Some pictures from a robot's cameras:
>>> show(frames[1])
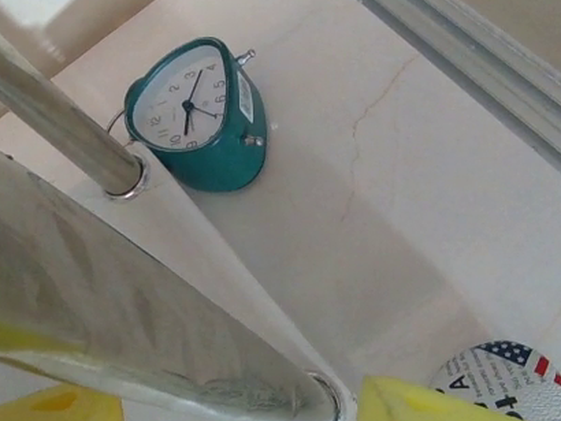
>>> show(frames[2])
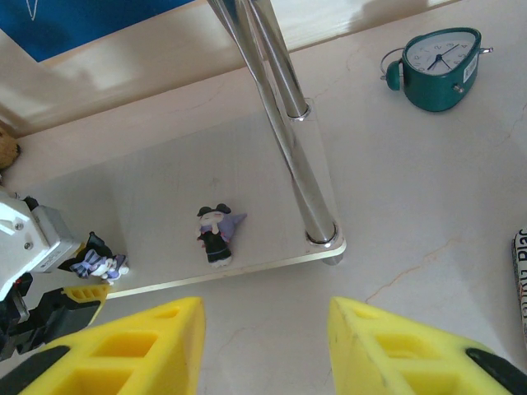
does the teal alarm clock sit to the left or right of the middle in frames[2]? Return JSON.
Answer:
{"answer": "right"}
